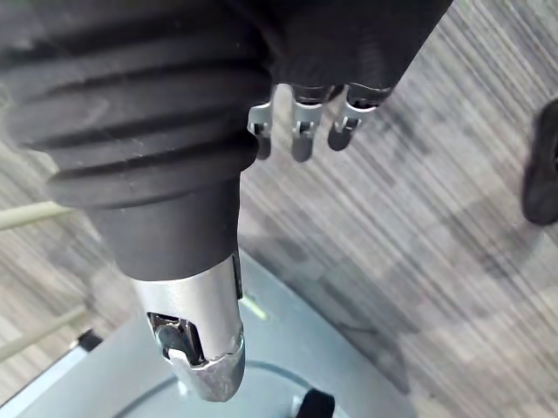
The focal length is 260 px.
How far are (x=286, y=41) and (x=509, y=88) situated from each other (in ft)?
1.623

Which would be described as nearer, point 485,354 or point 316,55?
point 316,55

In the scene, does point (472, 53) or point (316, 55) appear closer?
point (316, 55)

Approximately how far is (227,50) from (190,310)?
5.8 centimetres

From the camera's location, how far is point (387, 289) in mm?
518

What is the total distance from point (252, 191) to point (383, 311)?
360 mm

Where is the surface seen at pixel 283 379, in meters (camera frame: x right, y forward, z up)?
(0.015, 0.360, -0.222)

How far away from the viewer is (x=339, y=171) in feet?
1.529

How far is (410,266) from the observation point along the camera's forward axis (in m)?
0.495

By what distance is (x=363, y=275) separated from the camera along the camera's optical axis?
51.8cm

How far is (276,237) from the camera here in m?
0.527

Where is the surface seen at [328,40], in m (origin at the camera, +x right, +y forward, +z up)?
(0.015, 0.071, 0.048)

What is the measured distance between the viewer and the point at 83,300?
2.300ft

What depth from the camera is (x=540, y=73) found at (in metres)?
0.370

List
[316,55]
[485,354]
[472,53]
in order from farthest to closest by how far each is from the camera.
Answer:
[485,354] → [472,53] → [316,55]

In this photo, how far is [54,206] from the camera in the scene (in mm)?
377

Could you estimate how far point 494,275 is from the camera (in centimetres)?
47.0

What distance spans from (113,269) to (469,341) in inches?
31.53

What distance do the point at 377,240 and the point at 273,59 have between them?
473mm

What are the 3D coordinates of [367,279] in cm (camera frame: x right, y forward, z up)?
(18.7, 51.9, -12.0)

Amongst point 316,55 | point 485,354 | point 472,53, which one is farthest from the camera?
point 485,354

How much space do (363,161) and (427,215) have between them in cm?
14.9

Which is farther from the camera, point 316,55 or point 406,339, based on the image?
point 406,339
